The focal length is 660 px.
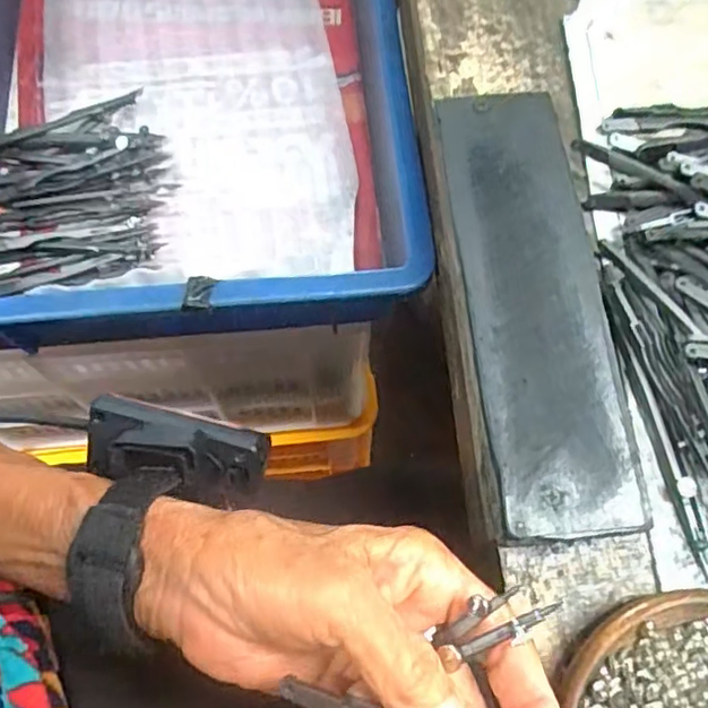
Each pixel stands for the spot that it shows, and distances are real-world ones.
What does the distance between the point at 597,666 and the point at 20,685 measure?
23.1 cm

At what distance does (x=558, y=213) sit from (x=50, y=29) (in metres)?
0.414

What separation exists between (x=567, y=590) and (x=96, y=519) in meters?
0.176

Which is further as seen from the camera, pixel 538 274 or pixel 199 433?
pixel 538 274

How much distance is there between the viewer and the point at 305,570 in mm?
193

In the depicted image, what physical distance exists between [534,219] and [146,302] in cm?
19.7

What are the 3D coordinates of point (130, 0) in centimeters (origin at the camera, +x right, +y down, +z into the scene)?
(-16.5, -26.1, 49.0)

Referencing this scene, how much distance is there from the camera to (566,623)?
252 mm

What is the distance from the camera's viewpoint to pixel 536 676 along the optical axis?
0.196m

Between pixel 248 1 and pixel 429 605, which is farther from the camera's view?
pixel 248 1

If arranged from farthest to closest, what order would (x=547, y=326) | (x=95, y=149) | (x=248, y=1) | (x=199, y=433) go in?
(x=248, y=1)
(x=95, y=149)
(x=547, y=326)
(x=199, y=433)

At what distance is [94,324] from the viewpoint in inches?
14.20

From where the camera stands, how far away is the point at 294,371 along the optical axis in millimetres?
533

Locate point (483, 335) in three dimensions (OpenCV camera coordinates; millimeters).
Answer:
(55, -8, 282)

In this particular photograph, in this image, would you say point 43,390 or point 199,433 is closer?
point 199,433

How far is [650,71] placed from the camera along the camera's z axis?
0.345 meters

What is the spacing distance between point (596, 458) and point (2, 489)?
0.225 metres

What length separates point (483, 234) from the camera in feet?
0.986

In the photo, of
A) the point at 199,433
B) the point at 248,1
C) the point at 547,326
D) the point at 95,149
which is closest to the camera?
the point at 199,433

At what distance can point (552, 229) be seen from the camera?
0.306 meters

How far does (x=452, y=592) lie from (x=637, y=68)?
288mm

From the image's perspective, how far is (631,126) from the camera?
1.093 feet

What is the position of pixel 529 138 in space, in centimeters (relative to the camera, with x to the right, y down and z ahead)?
(8.5, -10.4, 32.1)
